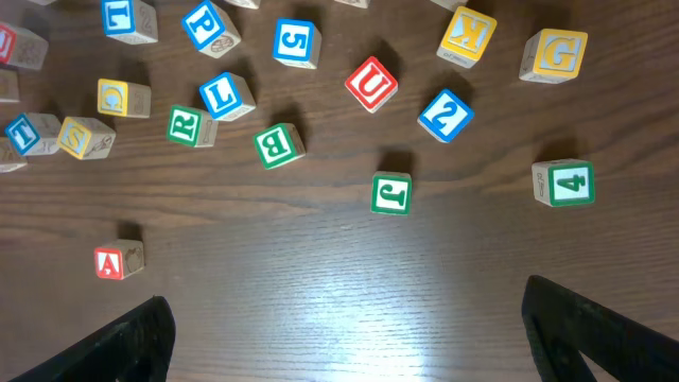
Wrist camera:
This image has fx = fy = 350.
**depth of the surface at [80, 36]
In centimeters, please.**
Roughly 33.0 centimeters.

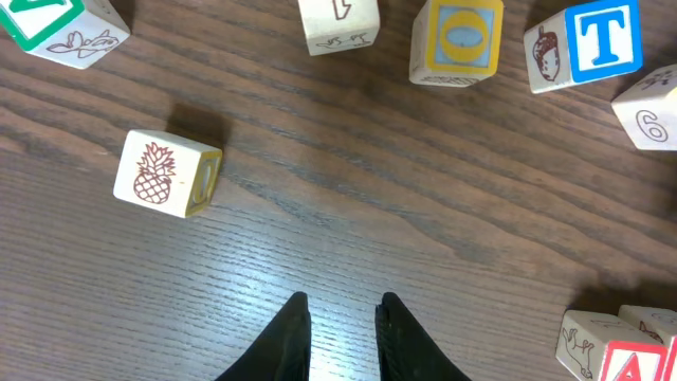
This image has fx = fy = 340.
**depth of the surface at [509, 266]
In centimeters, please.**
Roughly 18.1 centimeters.

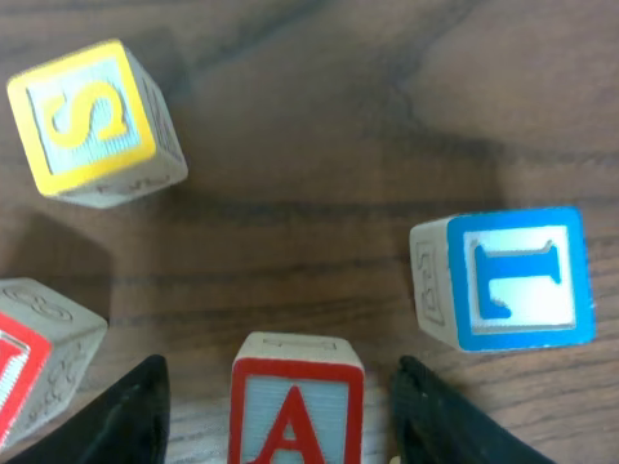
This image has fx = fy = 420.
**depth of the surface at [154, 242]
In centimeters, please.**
Roughly 12.2 centimeters.

